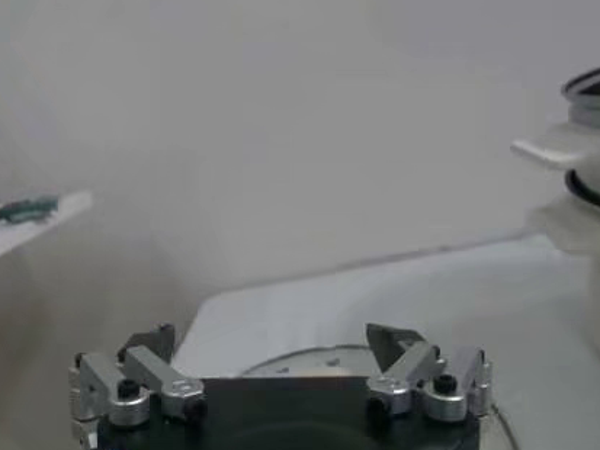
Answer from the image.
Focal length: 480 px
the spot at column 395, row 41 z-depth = 60.9 cm
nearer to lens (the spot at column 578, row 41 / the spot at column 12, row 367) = The spot at column 578, row 41
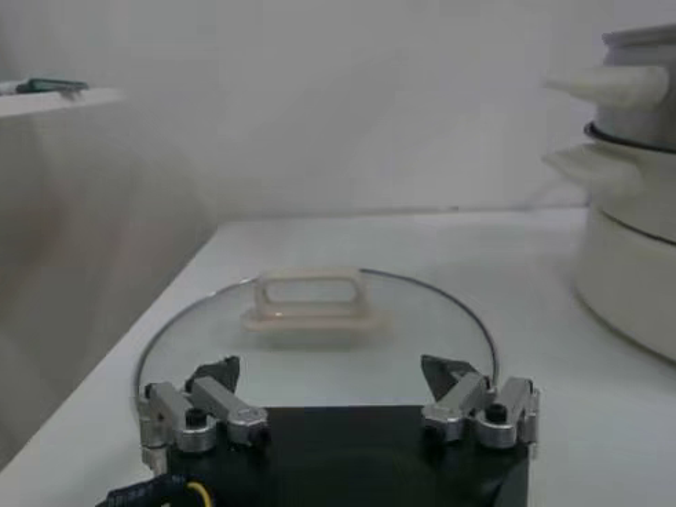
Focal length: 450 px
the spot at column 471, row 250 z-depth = 54.5 cm
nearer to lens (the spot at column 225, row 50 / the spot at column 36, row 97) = The spot at column 36, row 97
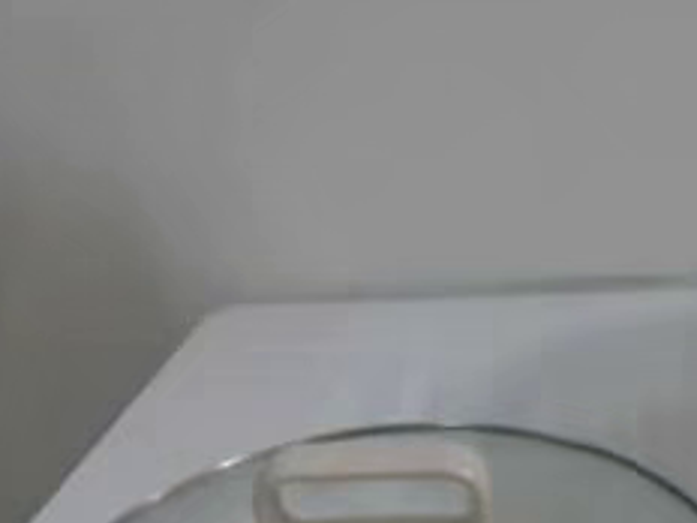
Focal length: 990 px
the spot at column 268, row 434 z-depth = 52.3 cm
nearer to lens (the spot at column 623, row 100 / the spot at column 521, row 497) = The spot at column 521, row 497
